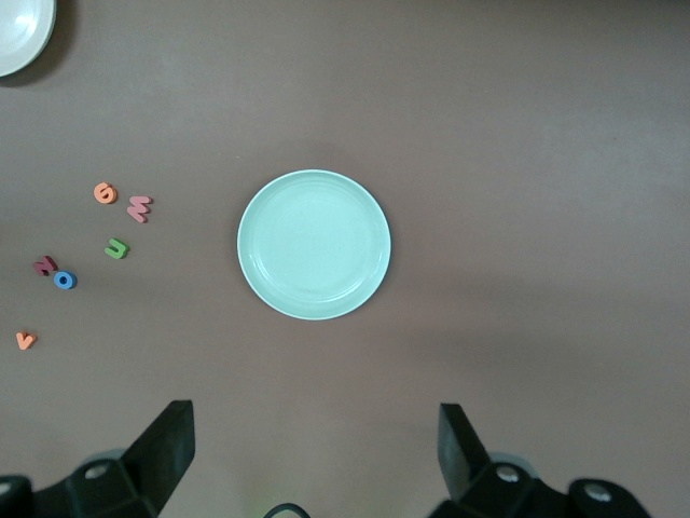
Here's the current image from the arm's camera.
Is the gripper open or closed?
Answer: It's open.
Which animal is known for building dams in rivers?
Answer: The beaver.
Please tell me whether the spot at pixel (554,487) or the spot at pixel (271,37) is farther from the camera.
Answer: the spot at pixel (554,487)
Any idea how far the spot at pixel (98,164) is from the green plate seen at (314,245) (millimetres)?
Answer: 304 mm
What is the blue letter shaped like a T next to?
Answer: The blue letter is an O, beside a dark red letter.
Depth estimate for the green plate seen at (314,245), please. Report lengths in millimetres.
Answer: 563 mm
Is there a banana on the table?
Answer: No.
